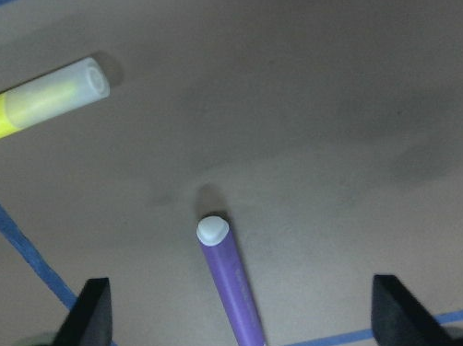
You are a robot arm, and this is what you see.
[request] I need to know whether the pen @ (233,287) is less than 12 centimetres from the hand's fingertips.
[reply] yep
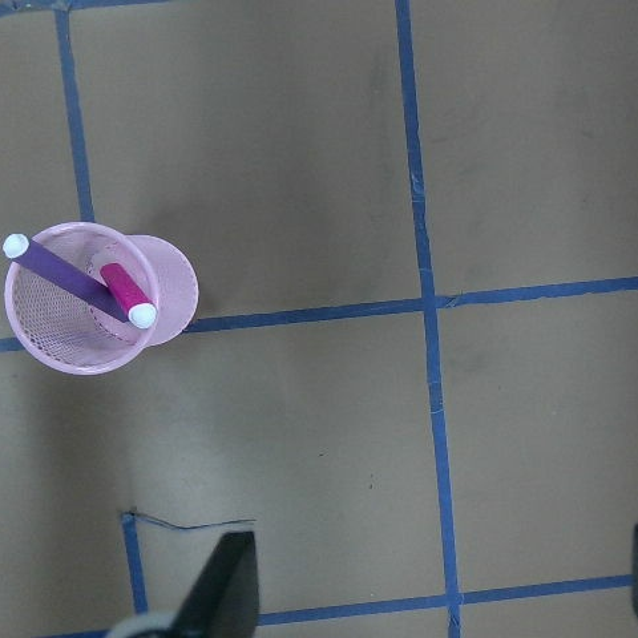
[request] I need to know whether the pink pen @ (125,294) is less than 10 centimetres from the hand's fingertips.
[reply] nope
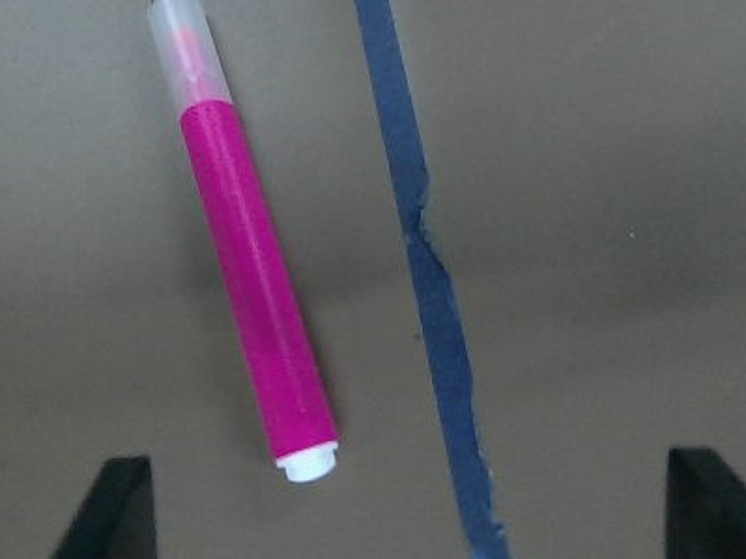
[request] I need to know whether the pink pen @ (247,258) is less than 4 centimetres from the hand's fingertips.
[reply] nope
